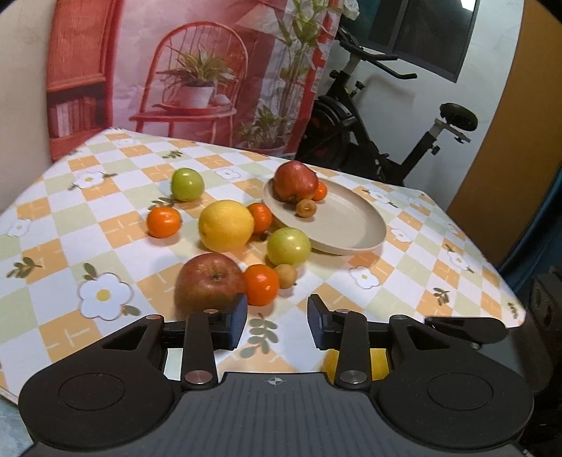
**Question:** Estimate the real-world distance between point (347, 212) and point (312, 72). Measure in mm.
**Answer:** 1068 millimetres.

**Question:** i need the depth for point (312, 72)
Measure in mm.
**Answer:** 1139 millimetres.

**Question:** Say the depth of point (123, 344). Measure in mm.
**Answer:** 77 millimetres.

